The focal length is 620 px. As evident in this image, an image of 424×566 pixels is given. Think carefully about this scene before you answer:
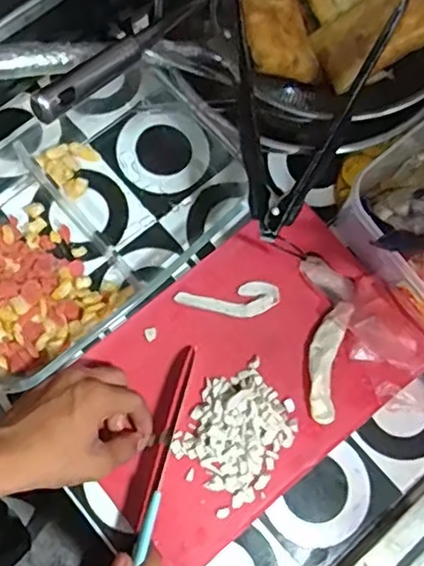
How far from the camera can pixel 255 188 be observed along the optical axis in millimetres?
451

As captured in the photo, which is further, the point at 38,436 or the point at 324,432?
the point at 324,432

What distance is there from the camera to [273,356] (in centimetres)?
51.3

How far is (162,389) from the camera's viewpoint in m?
0.502

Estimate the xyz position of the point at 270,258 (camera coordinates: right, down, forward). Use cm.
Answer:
(4.8, -2.1, 52.6)

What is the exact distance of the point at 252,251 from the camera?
52.7 centimetres

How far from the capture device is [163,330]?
1.679ft

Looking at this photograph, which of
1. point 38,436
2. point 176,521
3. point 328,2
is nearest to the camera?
point 38,436

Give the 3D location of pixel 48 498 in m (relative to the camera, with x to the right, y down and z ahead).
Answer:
(-0.330, 0.433, 1.234)

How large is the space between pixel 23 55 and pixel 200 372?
0.909 ft

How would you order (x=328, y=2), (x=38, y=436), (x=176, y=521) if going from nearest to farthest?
(x=38, y=436) → (x=176, y=521) → (x=328, y=2)

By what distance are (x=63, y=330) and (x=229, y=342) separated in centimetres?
13.6

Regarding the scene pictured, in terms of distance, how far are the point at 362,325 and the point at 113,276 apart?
0.682ft

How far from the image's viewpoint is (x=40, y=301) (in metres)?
0.488

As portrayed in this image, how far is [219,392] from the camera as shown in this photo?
19.80 inches

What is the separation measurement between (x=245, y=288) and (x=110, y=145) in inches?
7.08

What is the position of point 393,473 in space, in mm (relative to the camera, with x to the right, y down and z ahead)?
(144, 151, 510)

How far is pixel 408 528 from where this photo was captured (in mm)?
484

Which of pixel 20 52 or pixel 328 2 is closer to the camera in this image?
pixel 20 52

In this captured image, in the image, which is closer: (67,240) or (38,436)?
(38,436)

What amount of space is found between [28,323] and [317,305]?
0.236 metres

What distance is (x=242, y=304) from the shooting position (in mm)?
521

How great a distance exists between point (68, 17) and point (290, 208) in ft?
0.861
